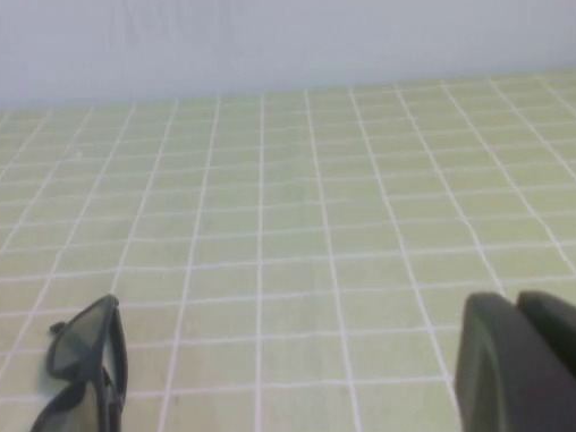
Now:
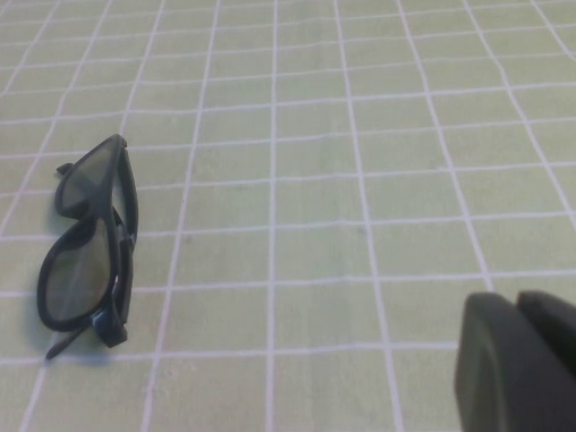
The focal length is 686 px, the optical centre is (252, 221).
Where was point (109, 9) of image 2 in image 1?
[106, 169]
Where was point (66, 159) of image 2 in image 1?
[59, 317]
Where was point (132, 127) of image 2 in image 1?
[124, 284]
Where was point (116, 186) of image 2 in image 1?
[107, 345]
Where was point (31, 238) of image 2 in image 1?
[21, 400]
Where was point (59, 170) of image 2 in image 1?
[52, 329]
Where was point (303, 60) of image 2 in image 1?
[287, 219]
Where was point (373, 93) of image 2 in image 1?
[353, 251]
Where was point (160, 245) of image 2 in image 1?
[148, 405]
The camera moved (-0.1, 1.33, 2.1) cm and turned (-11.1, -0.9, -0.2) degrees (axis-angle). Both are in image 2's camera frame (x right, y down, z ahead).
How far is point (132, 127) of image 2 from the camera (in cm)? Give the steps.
Same point in image 1: (124, 284)
Lens distortion: small
Corrected for the turn = (124, 284) rotated by (11.1, 0.9, 0.2) degrees = (135, 150)
Disparity in y = 150 - 127 = 23 px
Pixels from centre = 150 - 221 = -71 px
Depth = (focal length * move down - pixels from centre * move ahead) / disparity = (686 * 1.33 - (-71) * 2.1) / 23 = (912.38 - (-149.1)) / 23 = 1061.48 / 23 = 46.2 cm
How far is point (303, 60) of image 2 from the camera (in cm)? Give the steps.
Same point in image 1: (287, 219)
Lens distortion: small
Corrected for the turn = (287, 219) rotated by (11.1, 0.9, 0.2) degrees = (299, 84)
Disparity in y = 84 - 60 = 24 px
Pixels from centre = 84 - 221 = -137 px
Depth = (focal length * move down - pixels from centre * move ahead) / disparity = (686 * 1.33 - (-137) * 2.1) / 24 = (912.38 - (-287.7)) / 24 = 1200.08 / 24 = 50.0 cm
